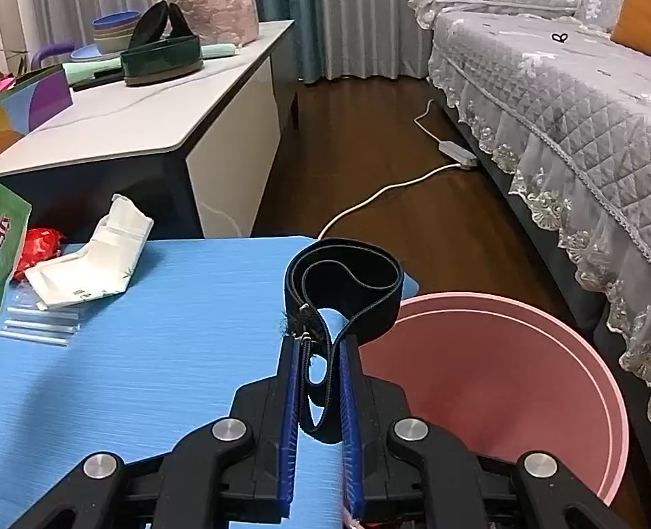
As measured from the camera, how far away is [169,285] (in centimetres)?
35.1

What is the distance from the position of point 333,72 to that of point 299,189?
3.975 ft

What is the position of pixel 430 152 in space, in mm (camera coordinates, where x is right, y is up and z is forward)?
(335, 351, 1271)

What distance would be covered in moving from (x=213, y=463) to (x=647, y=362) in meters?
0.538

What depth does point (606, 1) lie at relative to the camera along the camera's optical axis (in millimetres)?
1085

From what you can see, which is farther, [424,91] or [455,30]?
[424,91]

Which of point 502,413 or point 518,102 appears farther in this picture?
point 518,102

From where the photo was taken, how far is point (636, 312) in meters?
0.424

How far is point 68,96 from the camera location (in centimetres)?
55.2

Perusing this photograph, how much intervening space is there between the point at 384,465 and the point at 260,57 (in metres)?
0.764

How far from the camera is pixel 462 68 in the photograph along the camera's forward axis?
1.107 m

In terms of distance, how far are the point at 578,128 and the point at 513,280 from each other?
345 millimetres

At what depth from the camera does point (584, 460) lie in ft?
0.885

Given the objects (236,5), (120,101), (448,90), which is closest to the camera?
(120,101)

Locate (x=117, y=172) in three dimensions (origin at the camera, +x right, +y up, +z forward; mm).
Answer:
(-200, 87, 363)

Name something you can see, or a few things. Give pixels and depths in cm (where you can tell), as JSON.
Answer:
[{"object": "pink bin", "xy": [497, 389], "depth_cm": 39.5}, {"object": "white cable", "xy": [387, 187]}, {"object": "black elastic band", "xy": [346, 279]}]

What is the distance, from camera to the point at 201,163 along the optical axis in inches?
16.41

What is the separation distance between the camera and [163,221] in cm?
39.6
